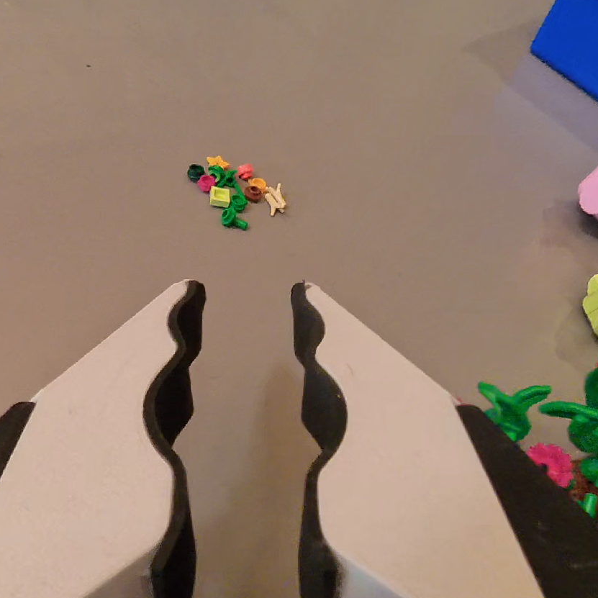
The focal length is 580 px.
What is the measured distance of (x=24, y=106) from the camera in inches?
9.79

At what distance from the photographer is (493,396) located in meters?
0.190

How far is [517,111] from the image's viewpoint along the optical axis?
39.4cm

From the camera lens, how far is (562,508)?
3.07 inches

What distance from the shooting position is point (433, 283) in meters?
0.265

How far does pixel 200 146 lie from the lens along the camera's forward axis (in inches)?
10.68

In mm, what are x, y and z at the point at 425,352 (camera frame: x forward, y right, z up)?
(238, 50, -24)

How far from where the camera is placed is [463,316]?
0.259 m

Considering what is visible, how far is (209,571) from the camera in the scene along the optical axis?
0.157 m

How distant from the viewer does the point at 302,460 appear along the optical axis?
18.9 centimetres
